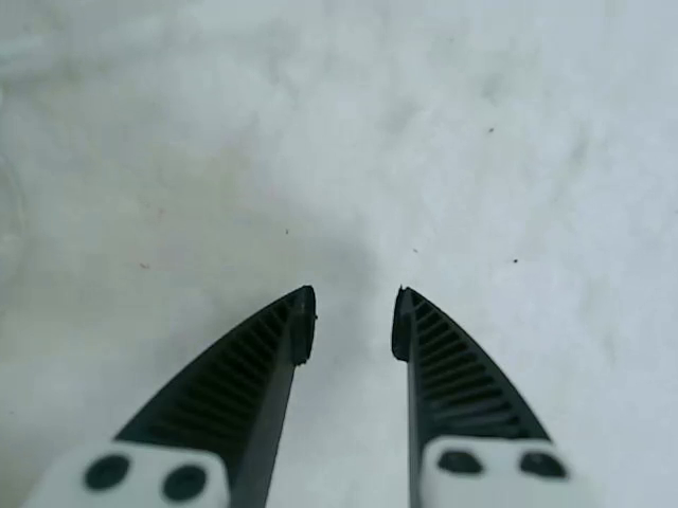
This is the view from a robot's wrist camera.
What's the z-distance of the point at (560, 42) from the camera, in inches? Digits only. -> 7.3
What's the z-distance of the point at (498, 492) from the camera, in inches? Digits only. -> 2.9
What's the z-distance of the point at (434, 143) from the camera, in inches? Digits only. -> 7.0
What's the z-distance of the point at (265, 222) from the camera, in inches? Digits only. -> 6.6
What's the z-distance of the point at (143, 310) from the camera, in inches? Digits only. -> 6.5
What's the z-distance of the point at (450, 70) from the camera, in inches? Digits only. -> 7.0
